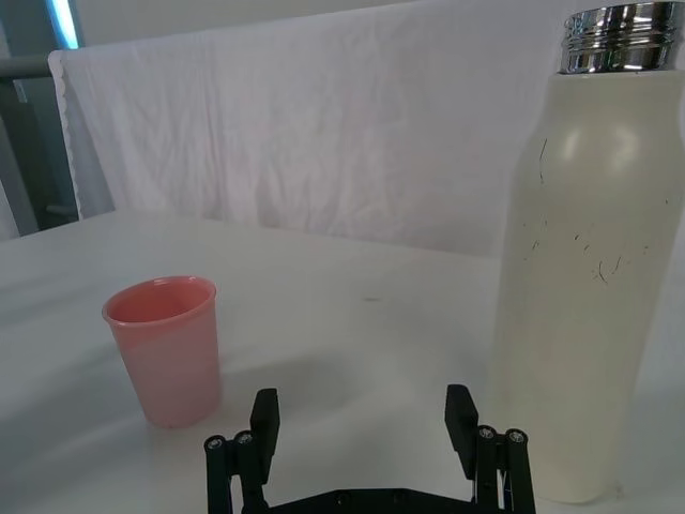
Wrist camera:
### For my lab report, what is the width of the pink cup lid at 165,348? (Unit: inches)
2.2 inches

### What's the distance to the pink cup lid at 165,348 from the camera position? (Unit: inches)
9.8 inches

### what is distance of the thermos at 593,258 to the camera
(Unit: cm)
16.2 centimetres

